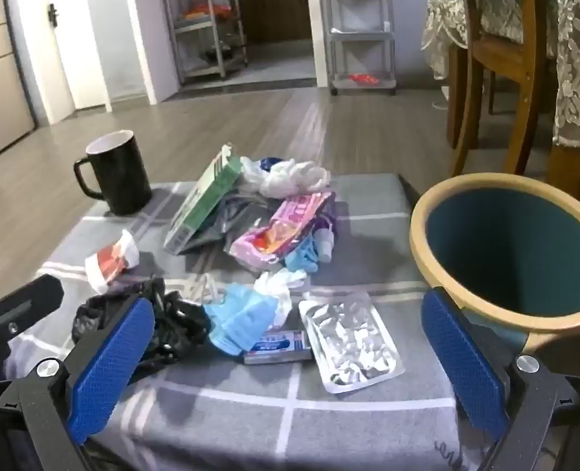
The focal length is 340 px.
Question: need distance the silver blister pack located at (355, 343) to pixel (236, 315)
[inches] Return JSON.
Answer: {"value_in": 4.0}

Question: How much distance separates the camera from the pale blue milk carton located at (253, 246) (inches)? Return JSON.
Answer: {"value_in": null}

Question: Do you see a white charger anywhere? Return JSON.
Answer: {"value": false}

